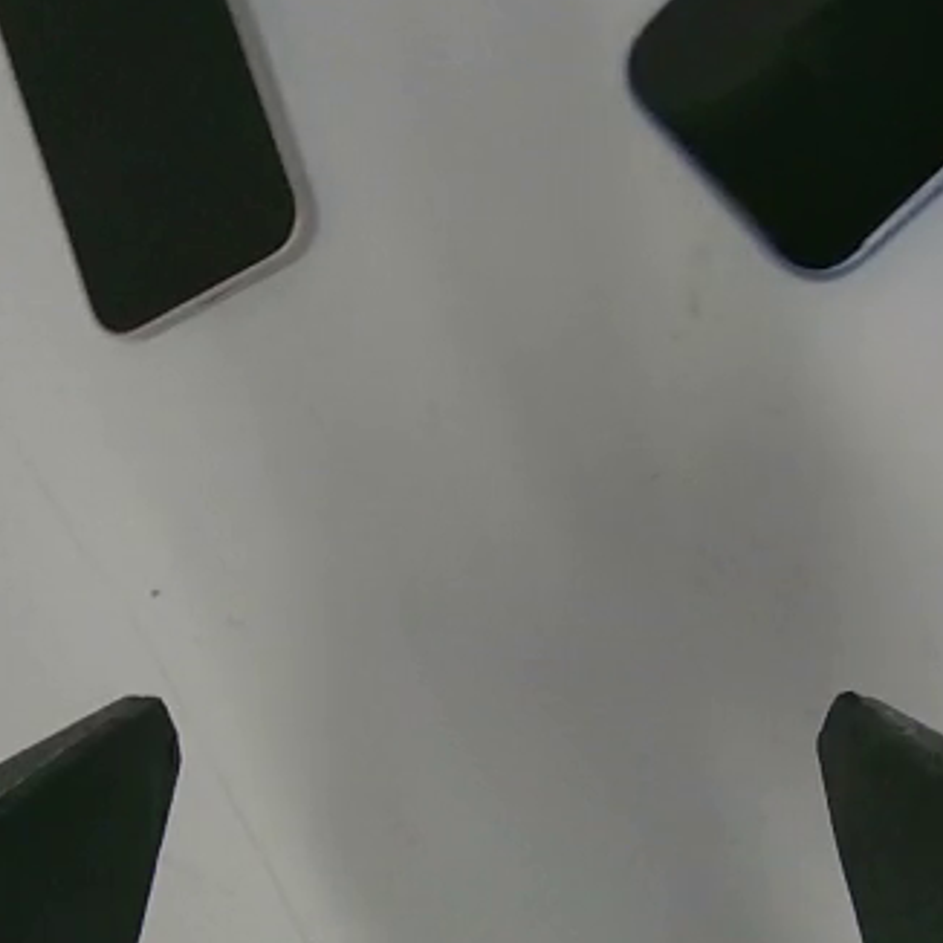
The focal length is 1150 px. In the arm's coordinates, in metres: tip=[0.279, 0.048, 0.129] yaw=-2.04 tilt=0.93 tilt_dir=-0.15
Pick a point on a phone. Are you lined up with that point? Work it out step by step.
Phone: pixel (128, 41)
Going straight down, the gripper lands at: (709, 646)
Error right in the picture ~ -0.153 m
Error up in the picture ~ 0.161 m
Picture right, in the arm's axes = (cos(yaw), sin(yaw)) = (cos(-2.04), sin(-2.04)) = (-0.452, -0.892)
Picture up, in the arm's axes = (-sin(yaw), cos(yaw)) = (0.892, -0.452)
Move = error right * picture right + error up * picture up = -0.153 * (-0.452, -0.892) + 0.161 * (0.892, -0.452) = (0.213, 0.064) m
New position = tip + move = (0.279, 0.048) + (0.213, 0.064) = (0.492, 0.112) m
Length of the move = sqrt(0.213**2 + 0.064**2) = 0.222 m
Lined up (within 0.02 m)? 0.222 >= 0.02, so no
